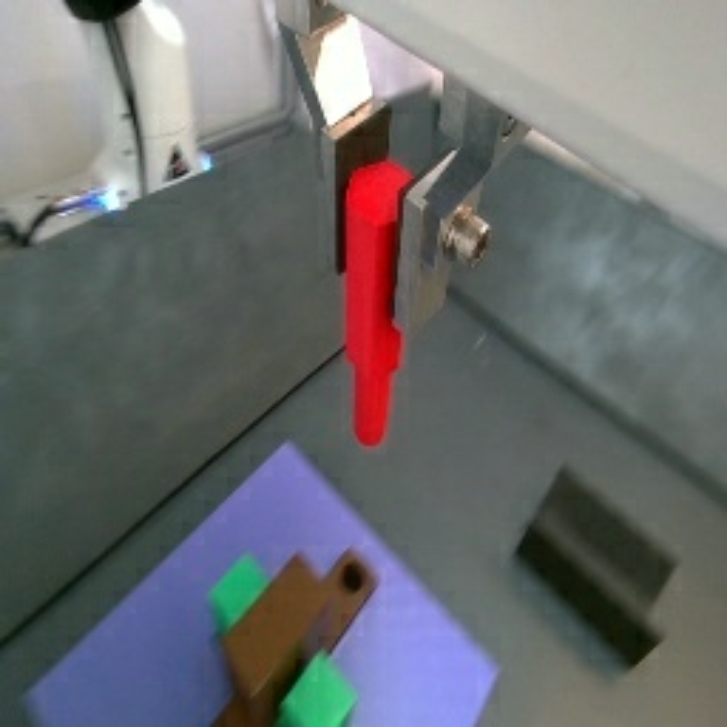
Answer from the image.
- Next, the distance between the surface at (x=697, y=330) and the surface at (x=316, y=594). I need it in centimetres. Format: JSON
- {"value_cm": 53.8}
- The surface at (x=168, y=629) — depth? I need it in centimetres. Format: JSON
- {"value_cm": 32.0}
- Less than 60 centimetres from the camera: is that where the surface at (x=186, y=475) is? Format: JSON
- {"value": true}
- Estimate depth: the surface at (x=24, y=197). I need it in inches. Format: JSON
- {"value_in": 28.6}
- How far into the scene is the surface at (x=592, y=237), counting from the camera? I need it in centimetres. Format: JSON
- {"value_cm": 59.9}
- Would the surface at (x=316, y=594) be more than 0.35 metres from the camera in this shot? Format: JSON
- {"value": false}
